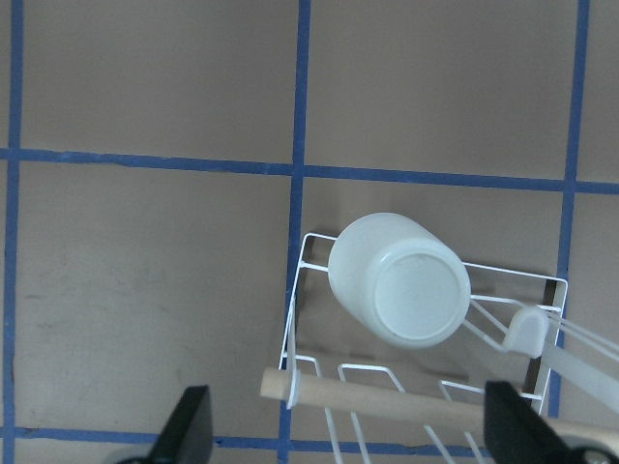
Relative to the camera, the spot at column 80, row 115 sits at a depth of 372 millimeters.
The z-distance from the camera to the spot at column 49, row 223 is 376 millimeters.
The distance between the camera and the spot at column 409, row 443 comes out to 396 millimeters.
The distance between the lens and the spot at column 88, row 308 is 381 millimeters.
